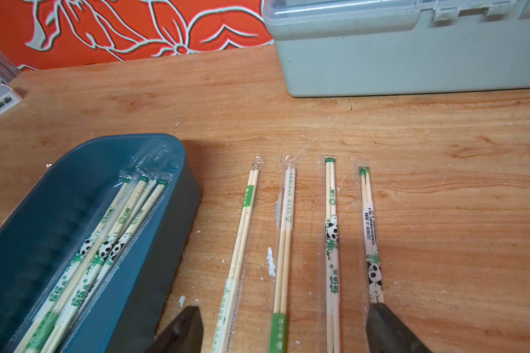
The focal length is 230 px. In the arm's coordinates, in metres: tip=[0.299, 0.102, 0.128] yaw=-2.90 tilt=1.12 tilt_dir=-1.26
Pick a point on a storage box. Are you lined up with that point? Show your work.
Storage box: at (363, 40)
Going straight down, the gripper lands at: (306, 344)
Error right in the picture ≈ 0.086 m
Error up in the picture ≈ 0.265 m
Picture right, in the arm's axes = (cos(yaw), sin(yaw)) = (cos(-2.90), sin(-2.90)) = (-0.971, -0.239)
Picture up, in the arm's axes = (-sin(yaw), cos(yaw)) = (0.239, -0.971)
Move = error right * picture right + error up * picture up = 0.086 * (-0.971, -0.239) + 0.265 * (0.239, -0.971) = (-0.020, -0.278) m
New position = tip + move = (0.299, 0.102) + (-0.020, -0.278) = (0.279, -0.176) m
Distance to move = sqrt((-0.020)^2 + (-0.278)^2) = 0.279 m
Lined up (within 0.02 m)? 0.279 >= 0.02, so no
